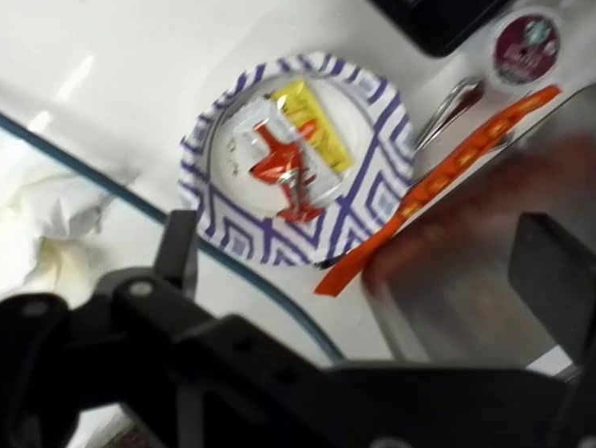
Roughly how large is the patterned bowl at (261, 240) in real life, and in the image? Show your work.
True size ≈ 14.9 cm
Edges: (181, 162), (413, 155)
Size in the image = √((413 − 181)² + (162 − 155)²) = 232 px
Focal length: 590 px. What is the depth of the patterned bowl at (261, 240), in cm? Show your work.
Depth = focal length × true size / size in the image = 590 × 14.9 / 232 = 37.9 cm
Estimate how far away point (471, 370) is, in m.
0.096
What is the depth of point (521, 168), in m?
0.400
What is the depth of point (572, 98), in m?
0.410
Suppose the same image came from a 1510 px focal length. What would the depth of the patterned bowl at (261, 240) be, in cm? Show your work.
Depth = focal length × true size / size in the image = 1510 × 14.9 / 232 = 97.0 cm
